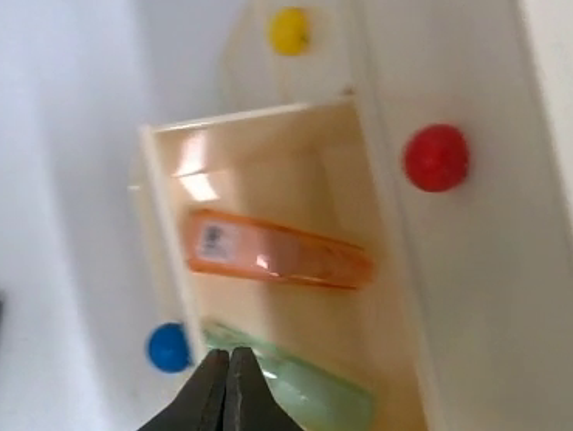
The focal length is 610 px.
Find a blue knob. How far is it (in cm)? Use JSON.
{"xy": [168, 348], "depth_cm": 22.4}
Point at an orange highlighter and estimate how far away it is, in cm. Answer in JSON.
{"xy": [274, 250], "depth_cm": 26.5}
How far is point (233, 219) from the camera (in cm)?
26.3
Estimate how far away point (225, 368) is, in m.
0.130
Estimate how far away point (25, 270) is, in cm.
32.7
